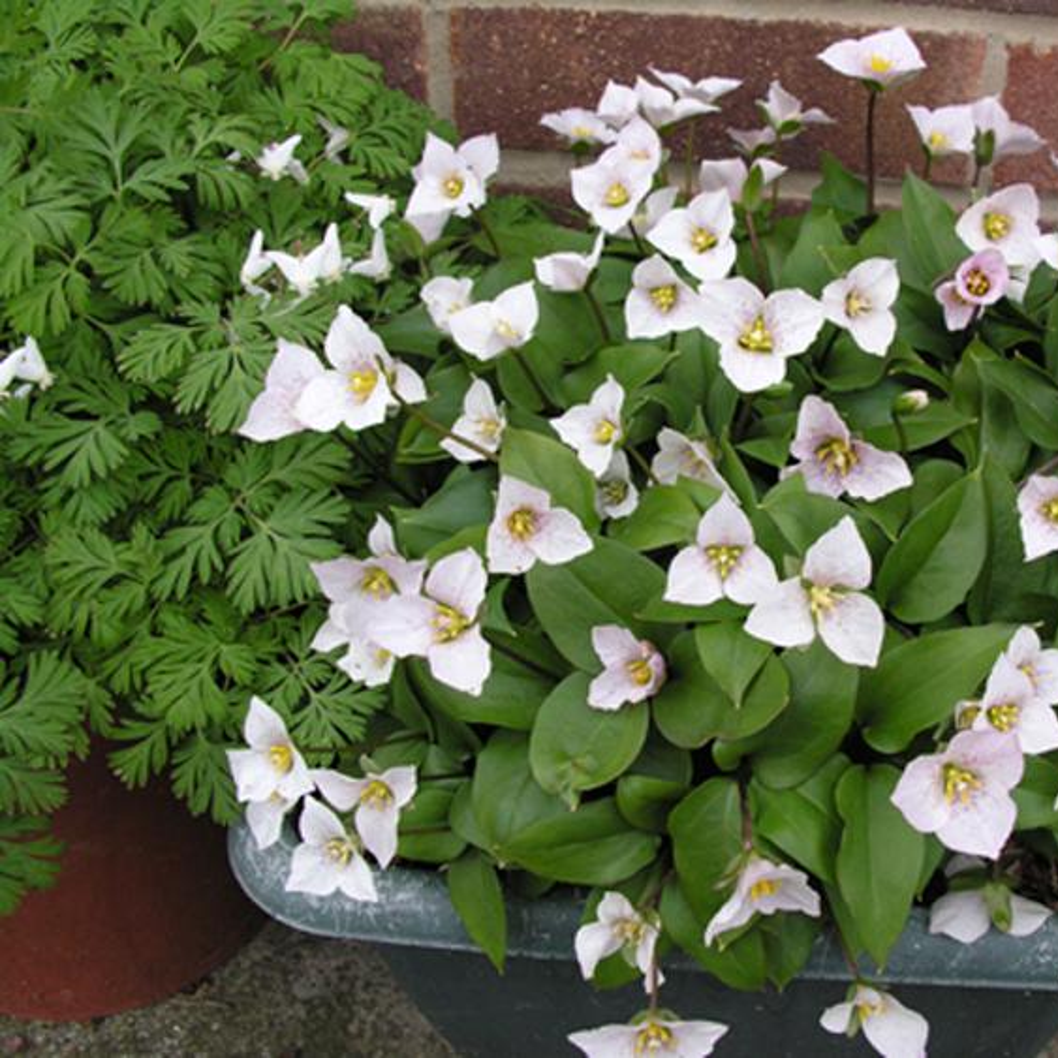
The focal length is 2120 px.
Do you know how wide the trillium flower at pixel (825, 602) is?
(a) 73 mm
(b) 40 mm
b
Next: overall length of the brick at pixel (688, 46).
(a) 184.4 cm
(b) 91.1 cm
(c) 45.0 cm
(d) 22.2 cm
d
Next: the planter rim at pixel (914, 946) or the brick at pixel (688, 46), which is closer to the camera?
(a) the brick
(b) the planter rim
b
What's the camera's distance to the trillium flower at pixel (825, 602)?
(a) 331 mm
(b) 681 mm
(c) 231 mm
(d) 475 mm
b
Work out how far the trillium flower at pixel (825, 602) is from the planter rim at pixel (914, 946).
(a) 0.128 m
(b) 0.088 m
a
